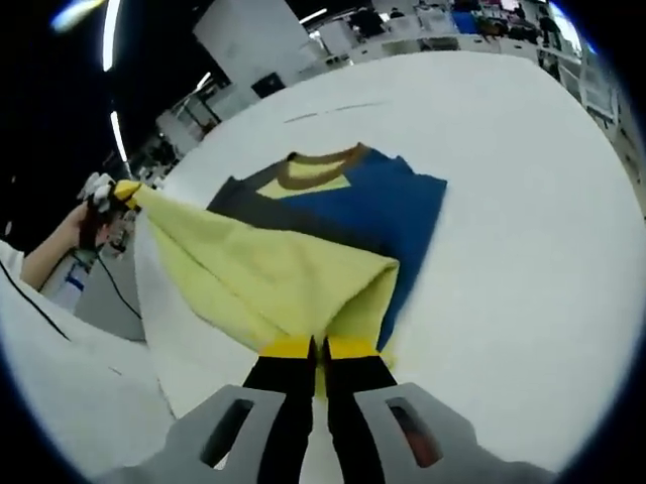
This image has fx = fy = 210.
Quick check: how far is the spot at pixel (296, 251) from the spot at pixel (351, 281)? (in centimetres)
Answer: Estimated: 5.1 cm.
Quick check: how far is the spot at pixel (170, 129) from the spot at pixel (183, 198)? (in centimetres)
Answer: Estimated: 613.2 cm.
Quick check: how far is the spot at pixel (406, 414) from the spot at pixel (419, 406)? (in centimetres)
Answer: Estimated: 0.6 cm.
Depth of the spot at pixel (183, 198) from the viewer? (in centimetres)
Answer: Roughly 57.8 cm.
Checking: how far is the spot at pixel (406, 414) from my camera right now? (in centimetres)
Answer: It's about 5.1 cm away.
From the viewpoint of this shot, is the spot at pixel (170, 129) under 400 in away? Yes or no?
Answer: yes
